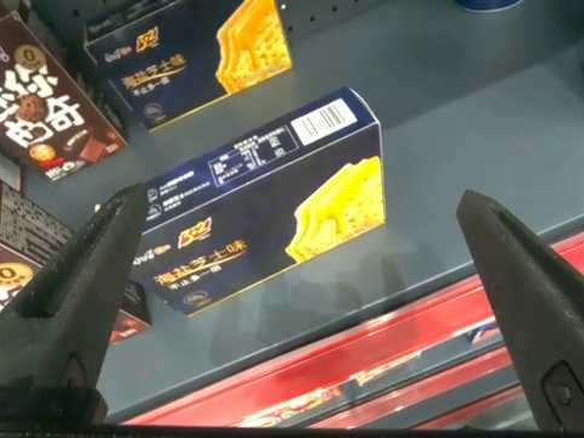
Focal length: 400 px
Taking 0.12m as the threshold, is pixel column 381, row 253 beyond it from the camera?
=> yes
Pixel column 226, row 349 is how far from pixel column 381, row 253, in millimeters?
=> approx. 129mm
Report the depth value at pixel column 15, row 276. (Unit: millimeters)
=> approx. 194mm
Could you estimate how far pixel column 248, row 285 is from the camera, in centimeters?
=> approx. 29cm
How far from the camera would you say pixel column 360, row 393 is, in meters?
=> approx. 0.64m
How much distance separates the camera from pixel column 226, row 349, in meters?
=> approx. 0.28m
